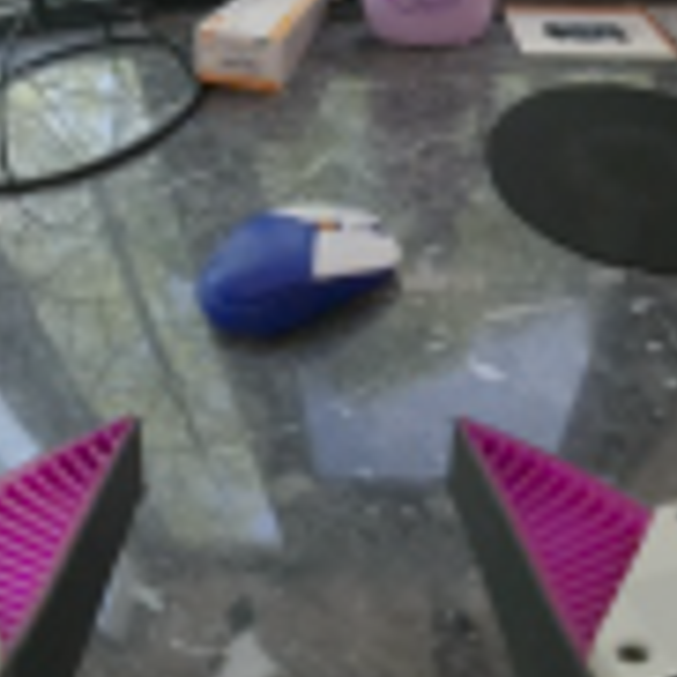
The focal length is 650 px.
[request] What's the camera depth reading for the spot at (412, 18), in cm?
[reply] 51.6
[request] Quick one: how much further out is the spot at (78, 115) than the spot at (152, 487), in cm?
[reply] 23.4
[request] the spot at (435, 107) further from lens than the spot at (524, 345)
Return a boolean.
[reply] true
